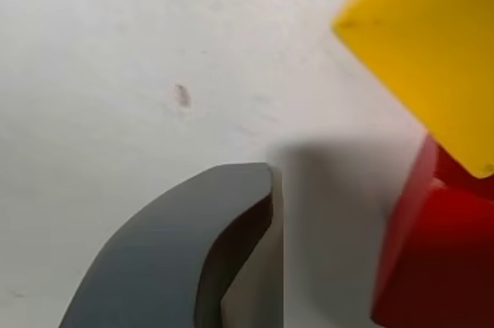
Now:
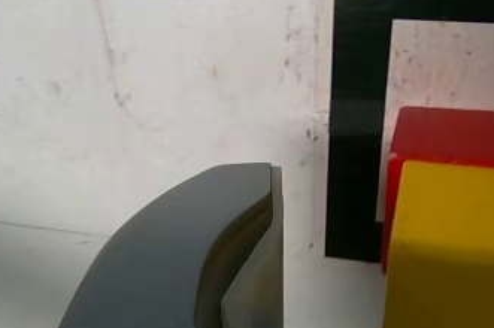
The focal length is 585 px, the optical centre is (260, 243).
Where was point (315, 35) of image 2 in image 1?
out of view
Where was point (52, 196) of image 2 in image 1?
out of view
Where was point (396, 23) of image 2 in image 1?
out of view
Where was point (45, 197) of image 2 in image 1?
out of view
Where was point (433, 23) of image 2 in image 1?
out of view
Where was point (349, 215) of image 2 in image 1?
out of view
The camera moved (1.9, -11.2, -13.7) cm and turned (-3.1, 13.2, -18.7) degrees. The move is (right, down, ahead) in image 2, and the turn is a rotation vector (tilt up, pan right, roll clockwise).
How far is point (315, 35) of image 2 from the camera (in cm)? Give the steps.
In image 1: out of view, so can't triangulate
Estimated depth ~ 18.1 cm
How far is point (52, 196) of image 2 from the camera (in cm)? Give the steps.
In image 1: out of view, so can't triangulate
Estimated depth ~ 24.2 cm
